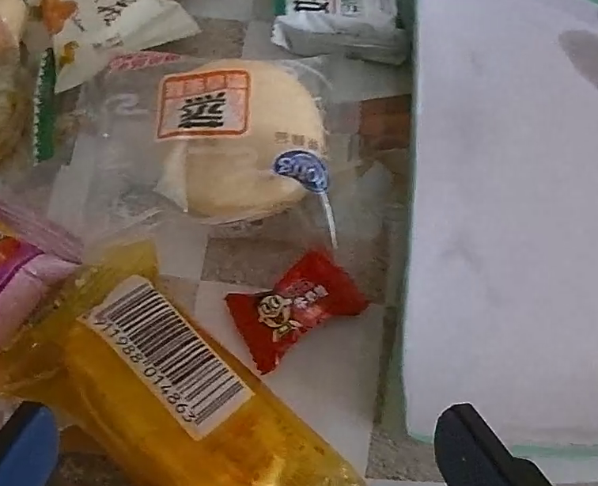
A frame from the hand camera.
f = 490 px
- So how far away from us is the spot at column 429, row 154 in this picture? Give it in centimetres. Just the number.
= 19.1
- What is the depth separation between the spot at column 138, row 288 and the spot at column 105, row 238, the farther of the two? Give it in centimetres. Just the number.
= 3.8
- Please tell me the depth of the spot at column 195, row 260 as seen from the camera. Give it in centimetres. Just the number.
= 17.3
- Find the depth of the spot at column 105, row 192. Give it in centimetres. Just the number.
= 17.9
- How far off is the spot at column 429, row 154 from the spot at column 195, row 260? Give it in centimetres. Just the number.
= 10.1
- how far away is the spot at column 138, row 288 from the spot at column 369, row 211
Give it in centimetres. Just the number.
= 9.1
- Work out how far the spot at column 123, row 232 is from the camera's viewpoint. Give it in centimetres. Just the number.
= 17.5
- is the spot at column 369, row 211 further away than 40 cm from cam
Write 1 for yes and 0 for no.
= 0
